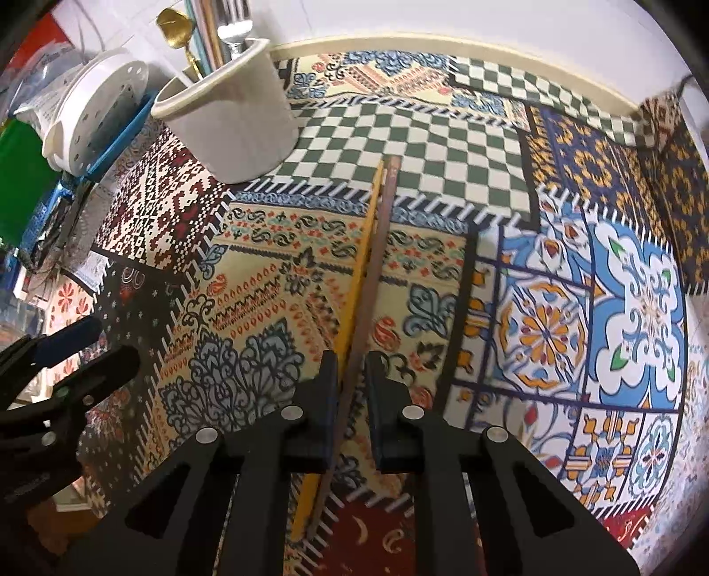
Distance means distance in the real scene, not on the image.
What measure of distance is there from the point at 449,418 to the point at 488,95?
0.272 metres

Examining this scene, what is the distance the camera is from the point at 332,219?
16.2 cm

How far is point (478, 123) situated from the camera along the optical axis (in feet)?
0.560

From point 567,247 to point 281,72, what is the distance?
1.081ft

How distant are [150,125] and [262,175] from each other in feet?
0.886

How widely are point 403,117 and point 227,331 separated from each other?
0.203m

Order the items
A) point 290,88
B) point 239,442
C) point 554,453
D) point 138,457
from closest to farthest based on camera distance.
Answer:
point 239,442
point 554,453
point 138,457
point 290,88

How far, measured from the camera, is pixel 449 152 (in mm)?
164

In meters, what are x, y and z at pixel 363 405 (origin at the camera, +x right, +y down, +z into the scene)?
(0.008, 0.055, 0.125)

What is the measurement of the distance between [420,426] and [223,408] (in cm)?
11.6

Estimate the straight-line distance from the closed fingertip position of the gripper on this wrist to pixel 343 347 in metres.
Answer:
0.011

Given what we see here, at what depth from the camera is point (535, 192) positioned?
0.467ft

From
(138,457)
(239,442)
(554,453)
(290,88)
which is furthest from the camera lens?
(290,88)

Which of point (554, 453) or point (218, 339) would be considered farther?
point (218, 339)

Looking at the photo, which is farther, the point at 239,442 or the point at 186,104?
the point at 186,104

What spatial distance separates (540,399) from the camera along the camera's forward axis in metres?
0.106

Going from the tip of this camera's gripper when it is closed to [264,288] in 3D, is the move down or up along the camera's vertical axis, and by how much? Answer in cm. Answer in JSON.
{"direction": "up", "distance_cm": 3.9}

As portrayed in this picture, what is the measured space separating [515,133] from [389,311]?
0.592 ft

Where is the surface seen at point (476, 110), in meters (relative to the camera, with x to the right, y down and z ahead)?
(0.112, -0.156, 0.177)

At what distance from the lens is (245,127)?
0.147 meters

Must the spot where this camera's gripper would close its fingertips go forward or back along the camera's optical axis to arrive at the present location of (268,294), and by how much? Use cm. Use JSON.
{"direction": "forward", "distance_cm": 2.5}

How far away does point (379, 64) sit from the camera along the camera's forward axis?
0.205 metres

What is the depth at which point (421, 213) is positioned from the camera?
15.3 centimetres

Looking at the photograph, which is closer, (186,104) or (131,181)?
(186,104)

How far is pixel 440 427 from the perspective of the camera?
0.070m

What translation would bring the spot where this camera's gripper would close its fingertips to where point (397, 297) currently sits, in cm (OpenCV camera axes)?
(2.5, -3.4, 1.0)

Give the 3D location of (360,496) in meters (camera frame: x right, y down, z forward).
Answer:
(0.007, 0.101, 0.109)
